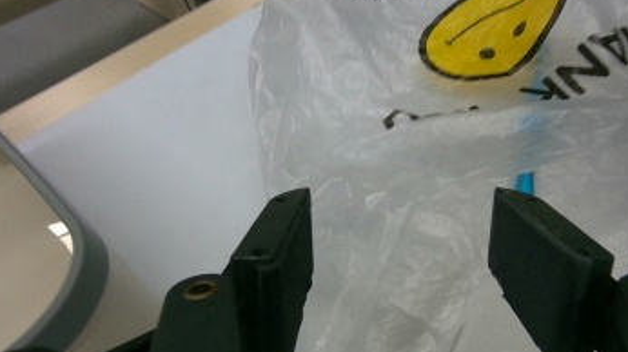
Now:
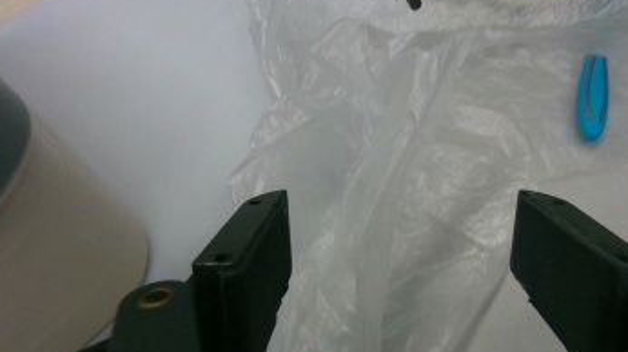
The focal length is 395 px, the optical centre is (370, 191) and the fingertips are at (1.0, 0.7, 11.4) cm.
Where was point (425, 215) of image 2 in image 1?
[392, 305]
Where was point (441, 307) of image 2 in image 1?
out of view
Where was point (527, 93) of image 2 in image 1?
[473, 200]
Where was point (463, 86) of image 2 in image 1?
[425, 194]
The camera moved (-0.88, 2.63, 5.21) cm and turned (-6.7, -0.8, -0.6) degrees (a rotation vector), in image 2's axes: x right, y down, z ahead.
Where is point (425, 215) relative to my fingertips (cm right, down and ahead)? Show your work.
Same point in image 1: (392, 305)
Lens distortion: small
Corrected for the turn = (392, 305) rotated by (6.7, 0.8, 0.6) degrees = (396, 257)
Parallax in y = 257 - 215 = 42 px
Pixels from centre = 257 - 191 = 66 px
Depth = (focal length × move down - pixels from centre × move ahead) / parallax = (395 × 2.63 - 66 × 5.21) / 42 = (1038.85 - 343.86) / 42 = 694.99 / 42 = 16.5 cm
Right of the camera = (x - centre x) × depth / focal length = (425 - 370) × 16.5 / 395 = 2.3 cm
Down from the camera = (y - centre y) × depth / focal length = (215 - 191) × 16.5 / 395 = 1.0 cm
Offset = (right, down, depth) - fingertips = (2.3, 1.0, 16.5) - (1.0, 0.7, 11.4) = (1.3, 0.3, 5.1) cm
Between the fingers? no
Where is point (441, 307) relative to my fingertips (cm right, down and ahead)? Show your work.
Same point in image 1: out of view, so can't triangulate
Depth ≈ 14.6 cm
Right of the camera = (x - centre x) × depth / focal length = (441 - 370) × 14.6 / 395 = 2.6 cm
Down from the camera = (y - centre y) × depth / focal length = (307 - 191) × 14.6 / 395 = 4.3 cm
Offset = (right, down, depth) - fingertips = (2.6, 4.3, 14.6) - (1.0, 0.7, 11.4) = (1.6, 3.6, 3.2) cm
Between the fingers? no
